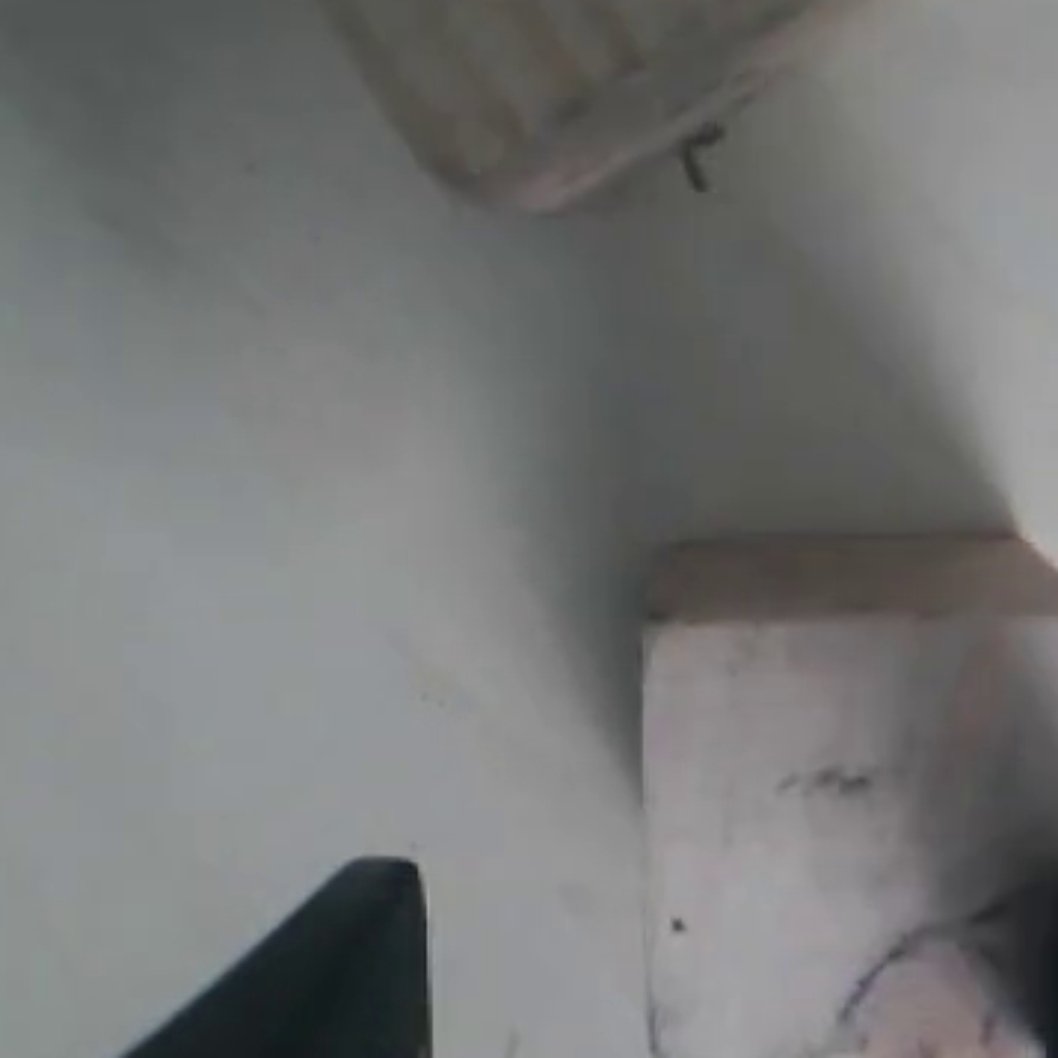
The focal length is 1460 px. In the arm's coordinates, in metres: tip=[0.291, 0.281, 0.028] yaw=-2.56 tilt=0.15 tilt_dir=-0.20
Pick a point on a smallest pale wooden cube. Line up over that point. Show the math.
Smallest pale wooden cube: at (869, 798)
Where the gripper would land: (732, 938)
Gap right in the picture ≈ 0.011 m
Gap up in the picture ≈ 0.013 m
Picture right, in the arm's axes = (cos(yaw), sin(yaw)) = (cos(-2.56), sin(-2.56)) = (-0.836, -0.549)
Picture up, in the arm's axes = (-sin(yaw), cos(yaw)) = (0.549, -0.836)
Move = gap right × picture right + gap up × picture up = 0.011 × (-0.836, -0.549) + 0.013 × (0.549, -0.836) = (-0.002, -0.017) m
Goal = tip + move = (0.291, 0.281) + (-0.002, -0.017) = (0.289, 0.264) m
Distance to move = √((-0.002)² + (-0.017)²) = 0.017 m
Already lined up (within 0.02 m)? 0.017 < 0.02, so yes
